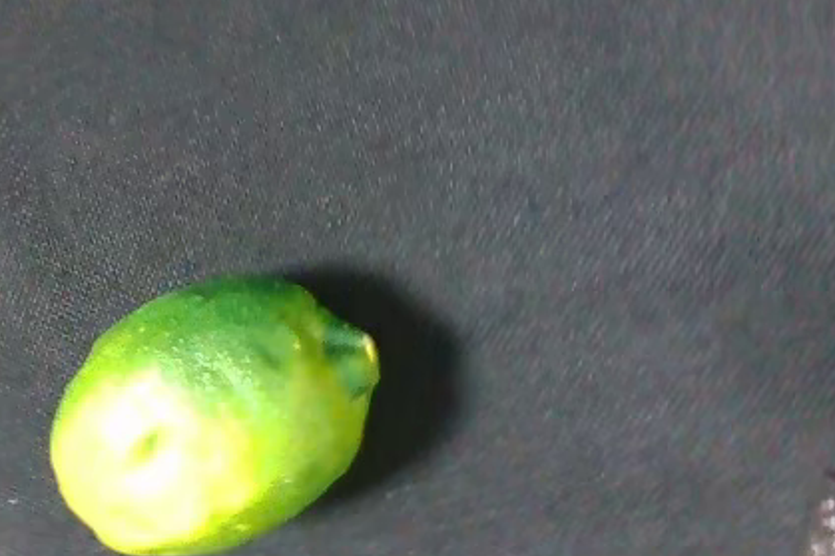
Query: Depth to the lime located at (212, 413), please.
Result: Depth: 27.1cm.
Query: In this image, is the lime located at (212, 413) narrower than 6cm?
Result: no
